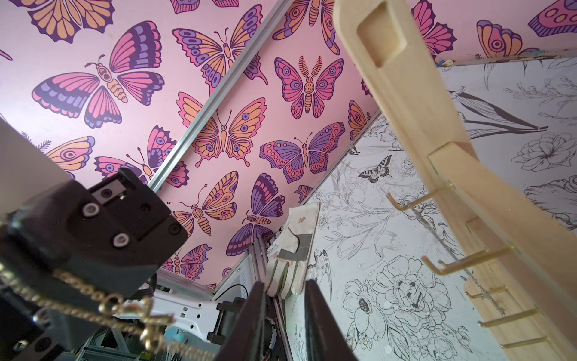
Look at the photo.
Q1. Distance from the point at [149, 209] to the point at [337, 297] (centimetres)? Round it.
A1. 40 centimetres

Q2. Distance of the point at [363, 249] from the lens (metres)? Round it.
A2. 0.43 metres

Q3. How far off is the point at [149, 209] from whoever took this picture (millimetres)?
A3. 142 millimetres

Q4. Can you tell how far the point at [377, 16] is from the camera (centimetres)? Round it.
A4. 9 centimetres

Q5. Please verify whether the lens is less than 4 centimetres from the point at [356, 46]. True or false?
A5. false

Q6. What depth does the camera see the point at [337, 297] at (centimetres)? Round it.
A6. 42 centimetres

